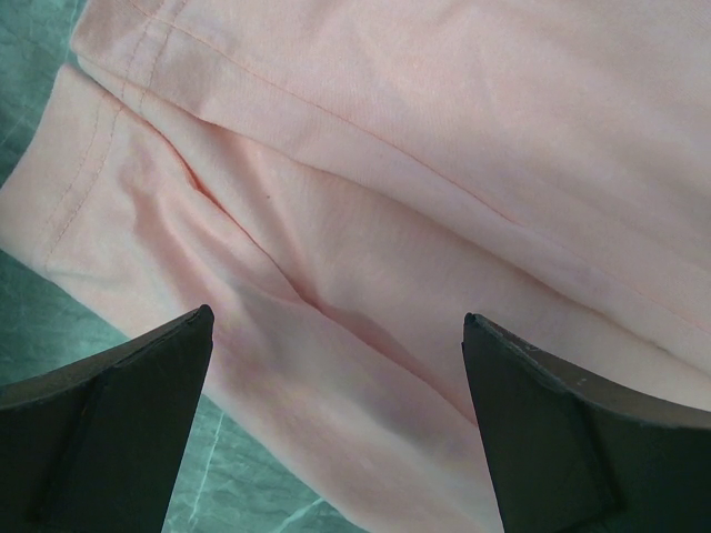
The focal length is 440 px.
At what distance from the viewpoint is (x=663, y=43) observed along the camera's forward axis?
139mm

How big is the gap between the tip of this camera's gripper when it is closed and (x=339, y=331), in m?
0.029

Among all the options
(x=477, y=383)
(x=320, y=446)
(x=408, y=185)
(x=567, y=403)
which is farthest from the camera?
(x=320, y=446)

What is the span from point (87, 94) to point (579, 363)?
213 mm

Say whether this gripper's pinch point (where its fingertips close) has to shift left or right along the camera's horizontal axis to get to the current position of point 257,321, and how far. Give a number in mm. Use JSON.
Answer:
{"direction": "left", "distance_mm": 34}

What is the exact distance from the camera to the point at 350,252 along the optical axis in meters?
0.169

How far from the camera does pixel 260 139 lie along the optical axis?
0.162m

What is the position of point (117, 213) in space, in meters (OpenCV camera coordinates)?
(-0.095, -0.022, 0.173)

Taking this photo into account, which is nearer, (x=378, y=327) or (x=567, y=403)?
(x=567, y=403)

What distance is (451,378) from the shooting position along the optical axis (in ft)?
0.576

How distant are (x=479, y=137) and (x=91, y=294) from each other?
6.66 inches

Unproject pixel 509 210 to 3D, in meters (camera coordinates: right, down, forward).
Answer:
(0.056, -0.021, 0.157)

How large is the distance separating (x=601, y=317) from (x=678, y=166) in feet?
0.191

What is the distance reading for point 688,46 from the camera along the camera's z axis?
0.139 meters

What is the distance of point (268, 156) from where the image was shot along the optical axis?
0.163m

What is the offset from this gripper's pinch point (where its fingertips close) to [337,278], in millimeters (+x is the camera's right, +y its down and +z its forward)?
(-1, -14, 22)

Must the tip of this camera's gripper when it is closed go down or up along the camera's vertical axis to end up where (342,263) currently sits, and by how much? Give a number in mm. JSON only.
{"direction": "up", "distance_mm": 20}

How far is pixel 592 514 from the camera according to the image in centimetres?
7.1

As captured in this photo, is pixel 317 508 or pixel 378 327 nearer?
pixel 378 327

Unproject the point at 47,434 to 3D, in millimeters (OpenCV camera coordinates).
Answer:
(-51, 27, 71)

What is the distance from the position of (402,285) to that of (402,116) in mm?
63

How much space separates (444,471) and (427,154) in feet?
0.433

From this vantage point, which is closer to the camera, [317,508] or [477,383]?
[477,383]

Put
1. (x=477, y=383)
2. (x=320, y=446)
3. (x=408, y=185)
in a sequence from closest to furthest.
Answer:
(x=477, y=383), (x=408, y=185), (x=320, y=446)

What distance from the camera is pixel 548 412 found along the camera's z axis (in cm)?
8.4

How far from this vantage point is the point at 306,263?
0.172m

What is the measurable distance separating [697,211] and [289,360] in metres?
0.161
